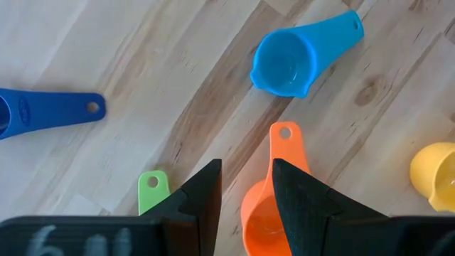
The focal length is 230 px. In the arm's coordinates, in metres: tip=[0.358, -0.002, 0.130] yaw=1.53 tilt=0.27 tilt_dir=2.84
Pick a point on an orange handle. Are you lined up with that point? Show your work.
Orange handle: pixel (286, 145)
Where the gripper would land: (229, 136)
Gap right in the picture ≈ 0.048 m
Gap up in the picture ≈ -0.004 m
Picture right, in the arm's axes = (cos(yaw), sin(yaw)) = (cos(1.53), sin(1.53)) = (0.041, 0.999)
Picture up, in the arm's axes = (-sin(yaw), cos(yaw)) = (-0.999, 0.041)
Move = gap right × picture right + gap up × picture up = 0.048 × (0.041, 0.999) + (-0.004) × (-0.999, 0.041) = (0.006, 0.048) m
New position = tip + move = (0.358, -0.002) + (0.006, 0.048) = (0.364, 0.046) m
Distance to move = √(0.006² + 0.048²) = 0.048 m
Lined up (within 0.02 m)? 0.048 ≥ 0.02, so no
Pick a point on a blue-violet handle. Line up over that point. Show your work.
Blue-violet handle: pixel (52, 110)
Where the gripper would land: (229, 136)
Gap right in the picture ≈ -0.169 m
Gap up in the picture ≈ 0.027 m
Picture right, in the arm's axes = (cos(yaw), sin(yaw)) = (cos(1.53), sin(1.53)) = (0.041, 0.999)
Picture up, in the arm's axes = (-sin(yaw), cos(yaw)) = (-0.999, 0.041)
Move = gap right × picture right + gap up × picture up = -0.169 × (0.041, 0.999) + 0.027 × (-0.999, 0.041) = (-0.034, -0.168) m
New position = tip + move = (0.358, -0.002) + (-0.034, -0.168) = (0.324, -0.170) m
Distance to move = √((-0.034)² + (-0.168)²) = 0.171 m
Lined up before moving (within 0.02 m)? 0.171 ≥ 0.02, so no
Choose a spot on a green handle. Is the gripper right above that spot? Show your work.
Green handle: pixel (153, 188)
Where the gripper would land: (229, 136)
Gap right in the picture ≈ -0.077 m
Gap up in the picture ≈ -0.050 m
Picture right, in the arm's axes = (cos(yaw), sin(yaw)) = (cos(1.53), sin(1.53)) = (0.041, 0.999)
Picture up, in the arm's axes = (-sin(yaw), cos(yaw)) = (-0.999, 0.041)
Move = gap right × picture right + gap up × picture up = -0.077 × (0.041, 0.999) + (-0.050) × (-0.999, 0.041) = (0.047, -0.079) m
New position = tip + move = (0.358, -0.002) + (0.047, -0.079) = (0.405, -0.081) m
Distance to move = √(0.047² + (-0.079)²) = 0.092 m
Lined up (within 0.02 m)? 0.092 ≥ 0.02, so no
